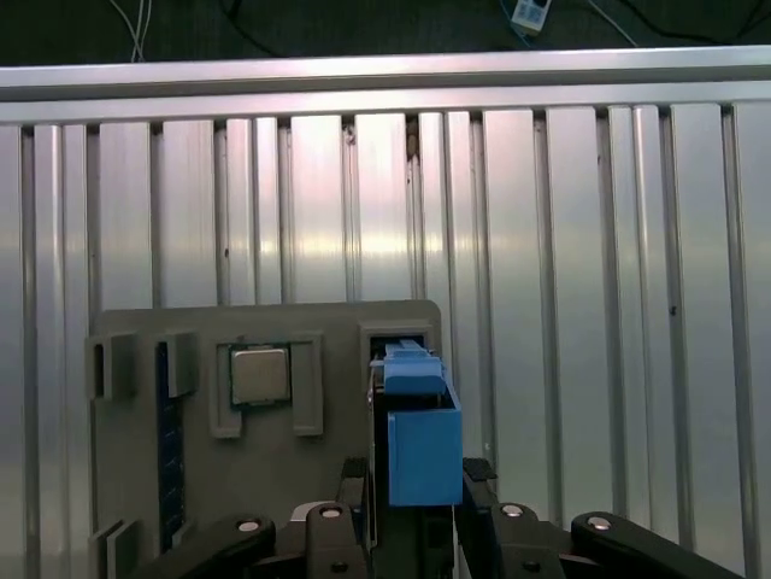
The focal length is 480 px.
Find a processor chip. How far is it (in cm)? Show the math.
Pixel: (259, 373)
Opposite edges: (231, 375), (288, 375)
Size in pixels = 288 - 231 = 57 px
Real size ~ 3.2 cm
Distance from the camera = focal length * real size / size in pixels = 480 * 3.2 / 57 = 26.9 cm
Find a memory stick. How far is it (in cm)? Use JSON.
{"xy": [169, 446], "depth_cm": 26.6}
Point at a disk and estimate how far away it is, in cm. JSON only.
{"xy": [422, 446], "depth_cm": 13.2}
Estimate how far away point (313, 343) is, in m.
0.274
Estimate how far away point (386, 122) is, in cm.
29.8
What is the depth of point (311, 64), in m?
0.299
